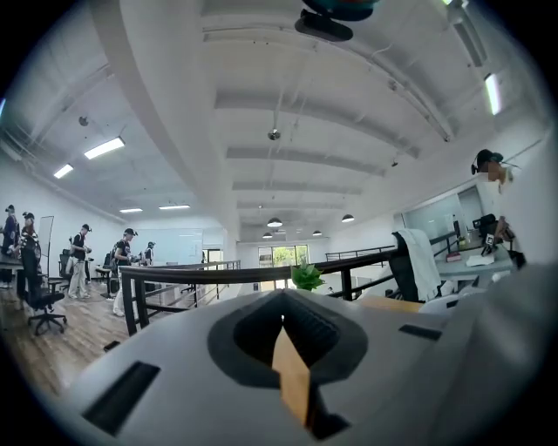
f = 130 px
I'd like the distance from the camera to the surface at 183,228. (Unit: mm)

4726 mm

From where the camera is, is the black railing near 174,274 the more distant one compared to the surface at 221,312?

Yes

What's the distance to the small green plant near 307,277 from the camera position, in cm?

47.4 cm

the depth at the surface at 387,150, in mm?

2861 mm

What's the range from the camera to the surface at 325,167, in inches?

147.8 in

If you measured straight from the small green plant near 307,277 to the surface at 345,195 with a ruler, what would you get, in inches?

217.9 in

